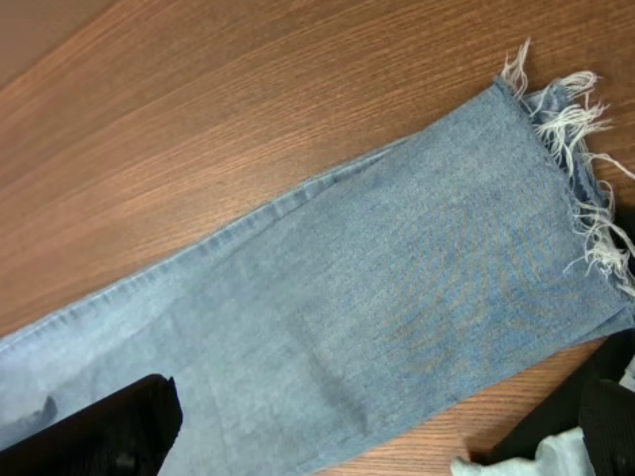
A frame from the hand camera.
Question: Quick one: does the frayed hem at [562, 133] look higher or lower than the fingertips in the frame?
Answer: In the frame, the frayed hem at [562, 133] appears higher than the fingertips.

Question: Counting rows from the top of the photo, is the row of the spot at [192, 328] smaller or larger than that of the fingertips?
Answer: The row number is smaller for the spot at [192, 328].

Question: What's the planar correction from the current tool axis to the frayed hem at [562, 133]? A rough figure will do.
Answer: Shift 9 centimetres to the right and 3 centimetres up.

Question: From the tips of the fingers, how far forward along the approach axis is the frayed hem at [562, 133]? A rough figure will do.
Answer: Still 15 centimetres.

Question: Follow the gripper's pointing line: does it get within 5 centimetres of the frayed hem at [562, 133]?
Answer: No

